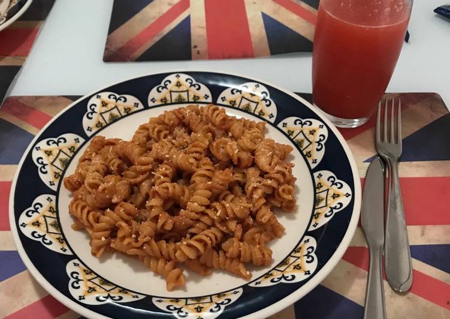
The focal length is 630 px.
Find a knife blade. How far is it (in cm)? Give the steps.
Position in the image: (374, 204)
Edge pixels: (373, 245), (376, 156)
Size in pixels = sqrt((376 - 373)^2 + (245 - 156)^2) = 89 px
Actual size ≈ 6.9 cm
Distance = focal length * actual size / size in pixels = 630 * 6.9 / 89 = 48.8 cm
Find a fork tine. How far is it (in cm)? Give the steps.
Position in the image: (392, 123)
Edge pixels: (392, 98), (392, 143)
Size in pixels = 143 - 98 = 45 px
Actual size ≈ 3.9 cm
Distance = focal length * actual size / size in pixels = 630 * 3.9 / 45 = 54.6 cm
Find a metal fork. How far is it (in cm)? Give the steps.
Position in the image: (395, 202)
Edge pixels: (386, 98), (399, 291)
Size in pixels = sqrt((399 - 386)^2 + (291 - 98)^2) = 193 px
Actual size ≈ 14.5 cm
Distance = focal length * actual size / size in pixels = 630 * 14.5 / 193 = 47.3 cm
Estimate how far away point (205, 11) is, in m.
0.725
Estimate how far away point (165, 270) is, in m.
0.439
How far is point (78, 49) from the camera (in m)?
0.684
